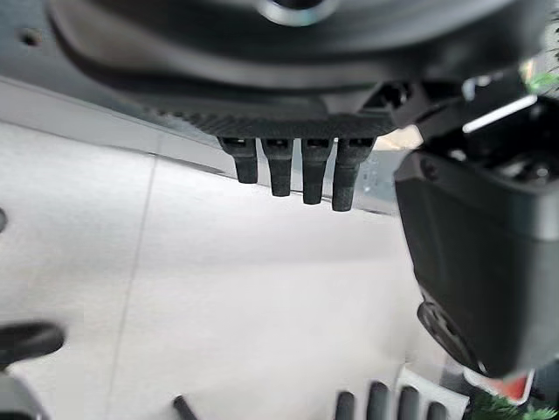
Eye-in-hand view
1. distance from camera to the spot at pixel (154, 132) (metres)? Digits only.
0.217
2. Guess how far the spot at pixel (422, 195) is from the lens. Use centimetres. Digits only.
6.7
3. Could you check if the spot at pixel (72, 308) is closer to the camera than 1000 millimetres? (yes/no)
yes
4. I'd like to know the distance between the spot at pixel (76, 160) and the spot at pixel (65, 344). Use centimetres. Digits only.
36.4
